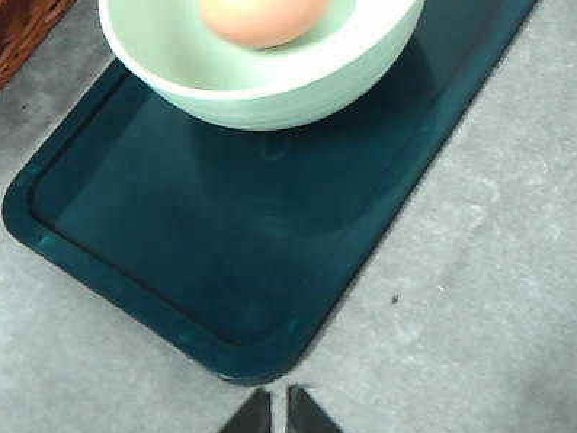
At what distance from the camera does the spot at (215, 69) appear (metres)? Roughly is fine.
It's roughly 0.30 metres from the lens.
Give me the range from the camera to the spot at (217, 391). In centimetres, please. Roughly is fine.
Its depth is about 25 centimetres.
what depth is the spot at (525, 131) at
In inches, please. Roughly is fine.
11 inches from the camera.
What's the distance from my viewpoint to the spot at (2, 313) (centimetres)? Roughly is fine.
28 centimetres, roughly.
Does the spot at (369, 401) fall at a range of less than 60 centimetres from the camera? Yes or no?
yes
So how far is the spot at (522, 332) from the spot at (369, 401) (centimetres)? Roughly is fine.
It's about 6 centimetres.
